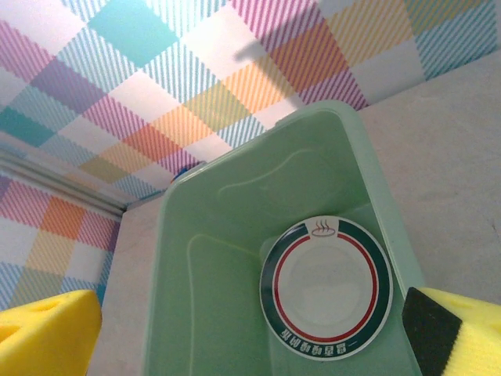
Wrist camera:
The along-axis distance from the fingertips to the bin @ (x=203, y=313) works out to 180mm.
Measured left/right from the fingertips, the bin @ (x=203, y=313) sits 51mm left.
To point right at the bin @ (x=203, y=313), the image-frame shift for the gripper is down.
